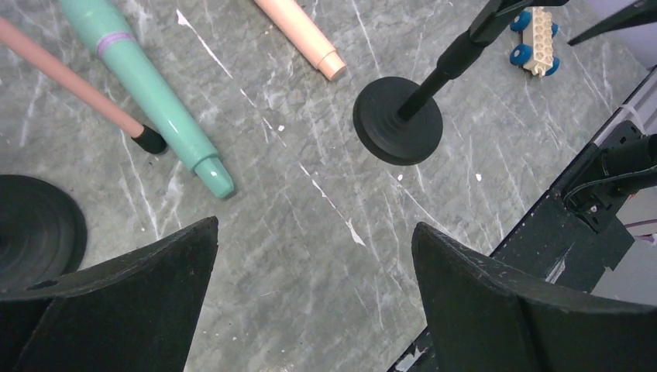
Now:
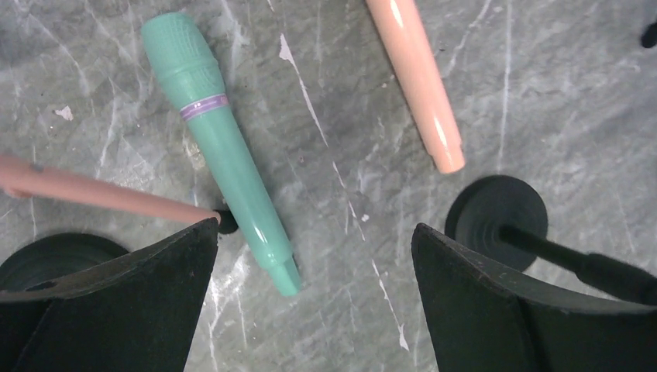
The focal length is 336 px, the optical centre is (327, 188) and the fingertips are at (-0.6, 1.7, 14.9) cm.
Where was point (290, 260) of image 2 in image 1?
[217, 158]
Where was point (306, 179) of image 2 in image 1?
[220, 104]
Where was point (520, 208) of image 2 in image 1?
[407, 93]
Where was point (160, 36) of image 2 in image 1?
out of view
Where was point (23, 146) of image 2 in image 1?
out of view
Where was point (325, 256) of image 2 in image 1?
[253, 166]
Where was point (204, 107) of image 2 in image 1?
[114, 38]
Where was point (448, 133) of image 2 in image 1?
[320, 44]
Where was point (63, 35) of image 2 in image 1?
out of view
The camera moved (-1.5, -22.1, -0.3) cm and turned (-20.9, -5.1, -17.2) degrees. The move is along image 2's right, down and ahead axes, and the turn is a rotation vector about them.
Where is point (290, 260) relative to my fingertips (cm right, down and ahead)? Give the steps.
Match in image 1: (217, 158)
Lens distortion: small
Corrected for the turn = (217, 158) rotated by (20.9, 5.1, 17.2) degrees = (272, -3)
Shift in y = -3 − 260 = -263 px
Pixels from centre = -3 − 188 = -191 px
Depth = (focal length × move down − pixels from centre × move ahead) ÷ shift = (336 × (-22.1) − (-191) × (-0.3)) ÷ (-263) = (-7425.6 − 57.3) ÷ (-263) = -7482.9 ÷ (-263) = 28.5 cm
Right of the camera = (x − centre x) × depth ÷ focal length = (290 − 327) × 28.5 ÷ 336 = -3.1 cm
Down from the camera = (y − centre y) × depth ÷ focal length = (260 − 188) × 28.5 ÷ 336 = 6.1 cm
From the fingertips = (right, down, depth) − fingertips = (-3.1, 6.1, 28.5) − (-0.6, 1.7, 14.9) = (-2.5, 4.4, 13.6) cm
Between the fingers? no
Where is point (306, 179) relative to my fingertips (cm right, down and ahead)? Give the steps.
Match in image 1: (220, 104)
Lens distortion: small
Corrected for the turn = (220, 104) rotated by (20.9, 5.1, 17.2) degrees = (289, -72)
Shift in y = -72 − 179 = -251 px
Pixels from centre = -72 − 188 = -260 px
Depth = (focal length × move down − pixels from centre × move ahead) ÷ shift = (336 × (-22.1) − (-260) × (-0.3)) ÷ (-251) = (-7425.6 − 78) ÷ (-251) = -7503.6 ÷ (-251) = 29.9 cm
Right of the camera = (x − centre x) × depth ÷ focal length = (306 − 327) × 29.9 ÷ 336 = -1.9 cm
Down from the camera = (y − centre y) × depth ÷ focal length = (179 − 188) × 29.9 ÷ 336 = -0.8 cm
From the fingertips = (right, down, depth) − fingertips = (-1.9, -0.8, 29.9) − (-0.6, 1.7, 14.9) = (-1.3, -2.5, 15.0) cm
Between the fingers? no
